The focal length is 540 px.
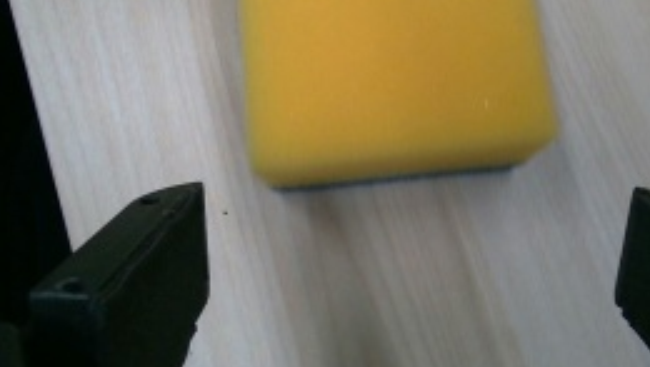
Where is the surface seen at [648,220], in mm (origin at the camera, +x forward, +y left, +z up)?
(83, -52, -6)

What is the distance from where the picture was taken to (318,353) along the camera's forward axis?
147mm

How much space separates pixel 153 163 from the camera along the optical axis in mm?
157

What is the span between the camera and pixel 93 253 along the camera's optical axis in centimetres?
7.3

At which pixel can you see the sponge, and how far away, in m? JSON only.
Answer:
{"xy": [391, 23], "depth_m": 0.120}

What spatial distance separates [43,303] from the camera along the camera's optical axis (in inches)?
2.51

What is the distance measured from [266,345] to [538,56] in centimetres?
10.1

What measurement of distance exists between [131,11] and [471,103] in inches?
4.22

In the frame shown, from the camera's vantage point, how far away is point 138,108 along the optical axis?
0.525 ft

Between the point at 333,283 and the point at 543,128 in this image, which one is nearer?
the point at 543,128

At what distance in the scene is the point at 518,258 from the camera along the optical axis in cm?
14.8

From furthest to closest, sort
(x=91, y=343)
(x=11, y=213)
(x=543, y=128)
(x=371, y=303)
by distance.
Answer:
(x=11, y=213) → (x=371, y=303) → (x=543, y=128) → (x=91, y=343)

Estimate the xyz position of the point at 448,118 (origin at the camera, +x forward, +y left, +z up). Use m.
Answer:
(0.116, -0.027, 0.014)

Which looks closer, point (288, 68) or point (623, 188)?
point (288, 68)

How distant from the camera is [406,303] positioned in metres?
0.15

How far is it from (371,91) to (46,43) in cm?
10.5

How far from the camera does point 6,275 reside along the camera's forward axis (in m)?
0.25

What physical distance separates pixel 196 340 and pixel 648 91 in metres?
0.15
